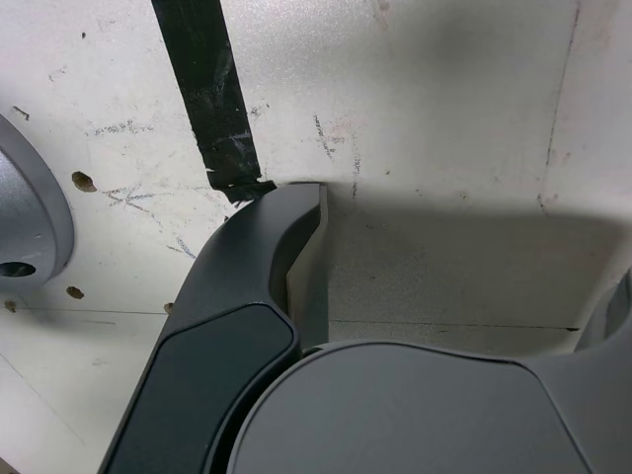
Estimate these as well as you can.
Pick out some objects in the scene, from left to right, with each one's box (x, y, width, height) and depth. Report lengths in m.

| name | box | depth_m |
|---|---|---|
| round grey metal base | [0, 116, 74, 175] | 0.152 |
| black tape strip | [152, 0, 124, 202] | 0.110 |

